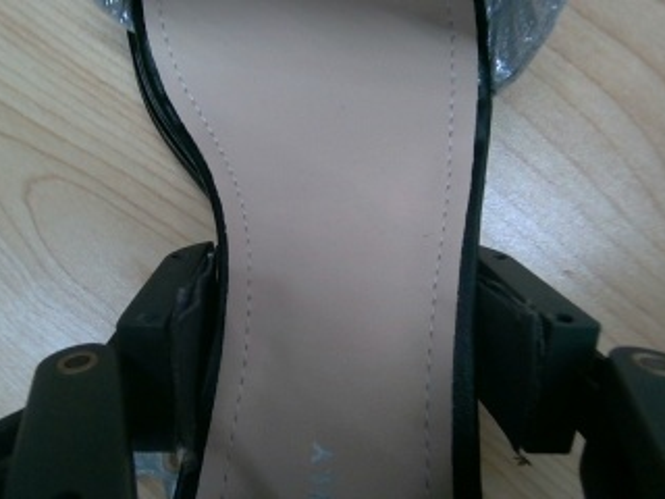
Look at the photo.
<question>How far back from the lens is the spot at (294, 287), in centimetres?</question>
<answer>The photo places the spot at (294, 287) at a depth of 8.1 centimeters.</answer>
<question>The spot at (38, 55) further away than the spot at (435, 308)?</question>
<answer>yes</answer>
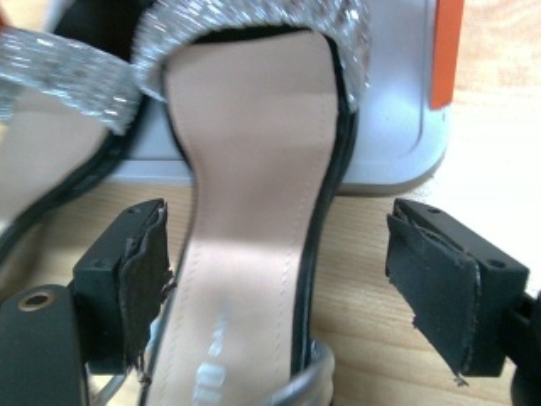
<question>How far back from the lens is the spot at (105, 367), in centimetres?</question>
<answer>The photo places the spot at (105, 367) at a depth of 6.8 centimeters.</answer>
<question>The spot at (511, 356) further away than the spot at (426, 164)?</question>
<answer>no</answer>
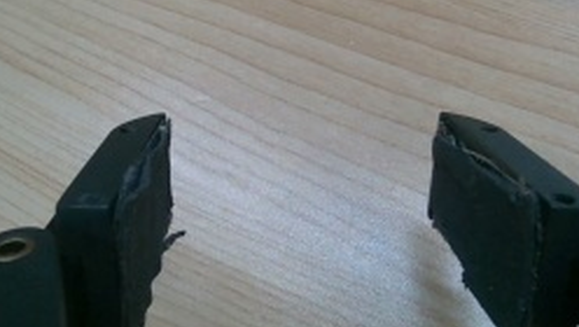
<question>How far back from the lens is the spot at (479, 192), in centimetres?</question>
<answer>The photo places the spot at (479, 192) at a depth of 7.8 centimeters.</answer>
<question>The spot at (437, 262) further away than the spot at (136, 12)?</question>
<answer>no</answer>
